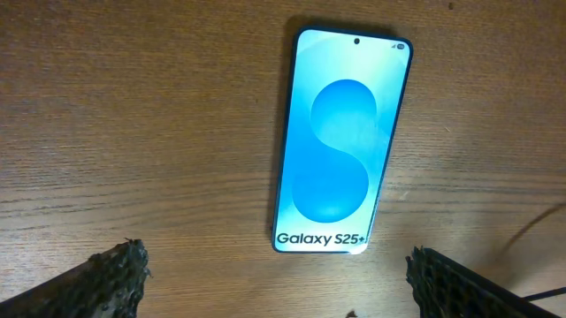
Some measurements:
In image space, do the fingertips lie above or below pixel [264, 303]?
Above

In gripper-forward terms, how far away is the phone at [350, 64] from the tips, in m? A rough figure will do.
Approximately 0.11m

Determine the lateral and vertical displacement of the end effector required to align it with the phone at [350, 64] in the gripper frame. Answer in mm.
42mm right; 47mm up

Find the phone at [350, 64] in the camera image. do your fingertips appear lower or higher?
Lower

